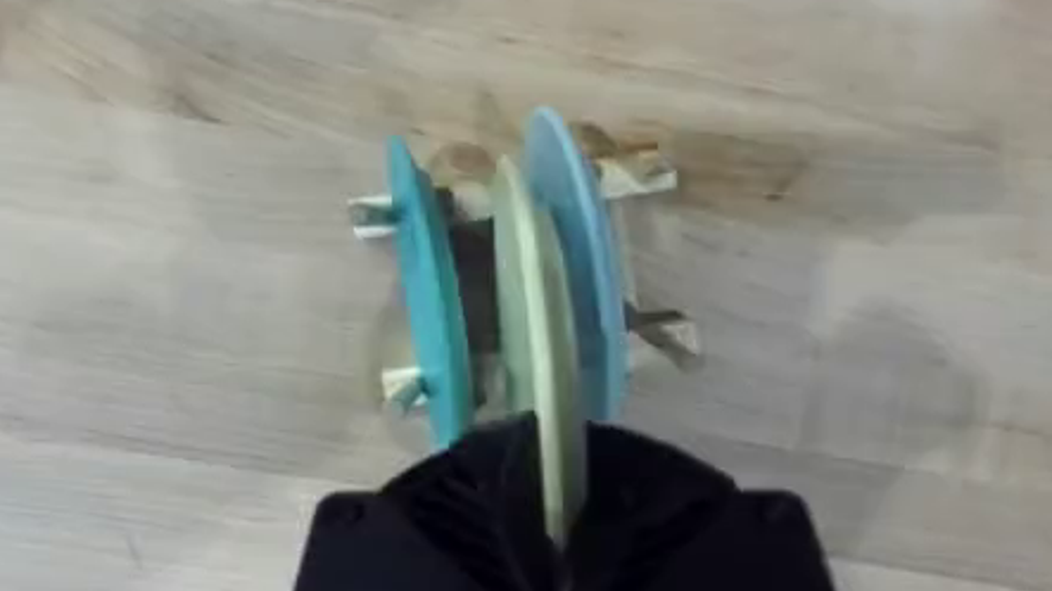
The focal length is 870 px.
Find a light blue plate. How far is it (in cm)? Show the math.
Pixel: (561, 174)
Edges: (546, 107), (620, 409)
Size in the image = sqrt((620 - 546)^2 + (409 - 107)^2) = 311 px
Actual size: about 9.1 cm
Distance = focal length * actual size / size in the image = 870 * 9.1 / 311 = 25.5 cm
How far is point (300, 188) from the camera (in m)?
0.343
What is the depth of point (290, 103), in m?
0.338
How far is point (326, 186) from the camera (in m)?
0.344
